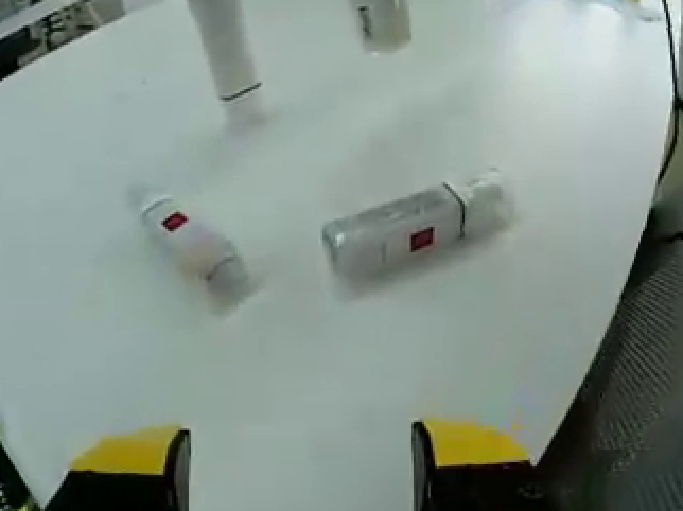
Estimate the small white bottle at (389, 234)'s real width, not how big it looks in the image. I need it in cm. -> 3 cm.
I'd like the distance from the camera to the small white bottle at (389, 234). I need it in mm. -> 248 mm.
